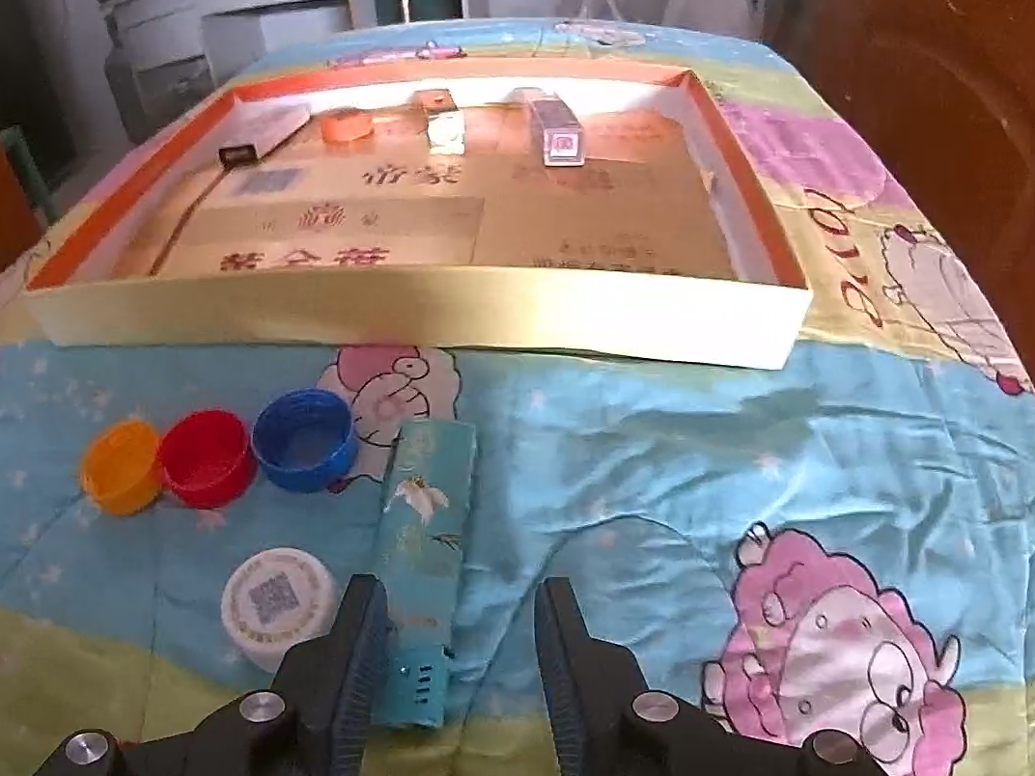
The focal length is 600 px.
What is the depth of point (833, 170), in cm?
27.4
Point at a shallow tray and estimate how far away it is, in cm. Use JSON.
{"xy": [419, 326], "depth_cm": 19.0}
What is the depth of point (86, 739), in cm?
6.4
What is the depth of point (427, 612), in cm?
13.1
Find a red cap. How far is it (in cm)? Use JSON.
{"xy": [207, 456], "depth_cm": 16.9}
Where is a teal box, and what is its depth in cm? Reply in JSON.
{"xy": [424, 549], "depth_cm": 14.1}
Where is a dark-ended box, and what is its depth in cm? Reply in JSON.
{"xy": [259, 146], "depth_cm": 29.4}
